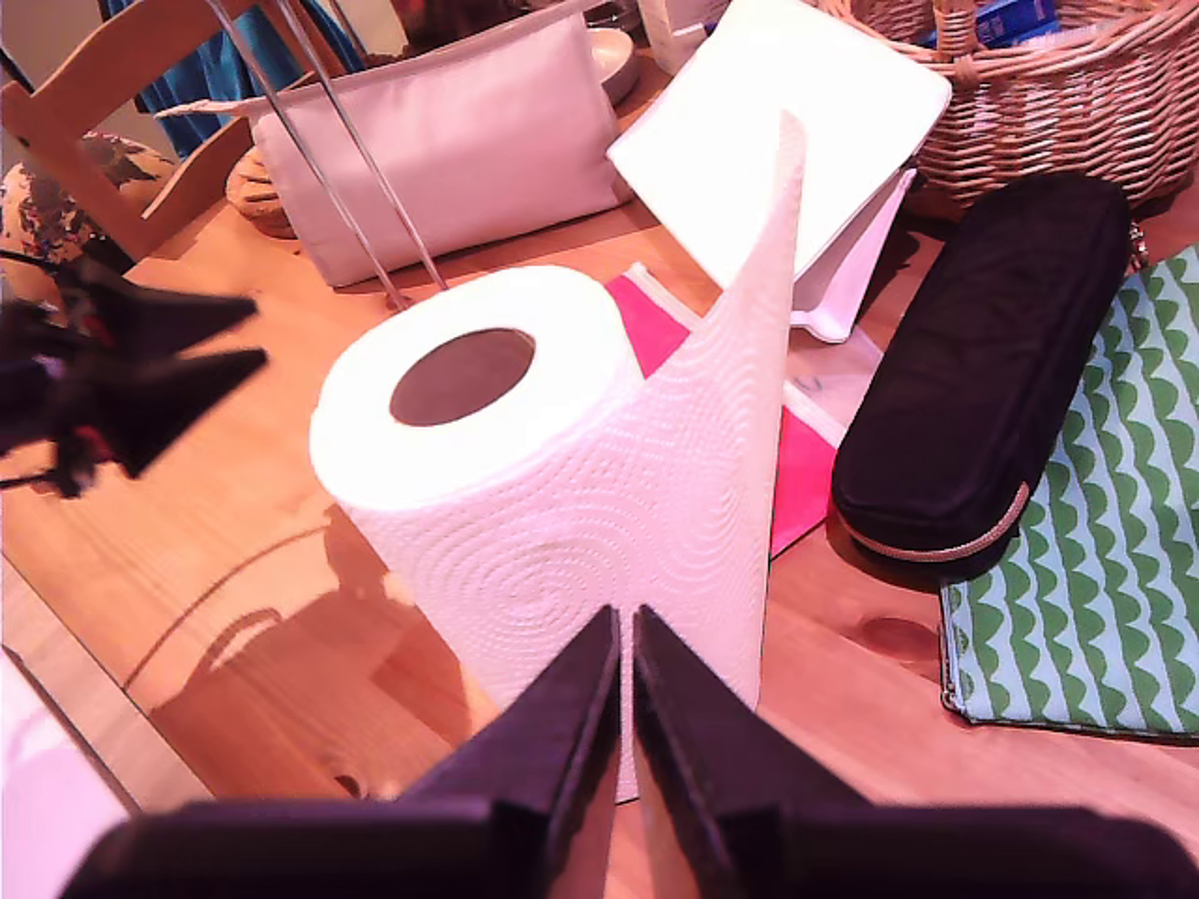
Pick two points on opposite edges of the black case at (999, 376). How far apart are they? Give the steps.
True size ~ 9.0 cm
Edge pixels: (898, 328), (1067, 409)
Apparent size = sqrt((1067 - 898)**2 + (409 - 328)**2) = 187 px
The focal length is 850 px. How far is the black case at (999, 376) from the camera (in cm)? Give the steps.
Depth = focal length * true size / apparent size = 850 * 9.0 / 187 = 40.9 cm
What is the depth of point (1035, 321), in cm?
39.0
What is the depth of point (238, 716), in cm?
45.5
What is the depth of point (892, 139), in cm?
43.9
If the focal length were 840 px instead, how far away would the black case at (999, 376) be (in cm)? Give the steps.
Depth = focal length * true size / apparent size = 840 * 9.0 / 187 = 40.4 cm
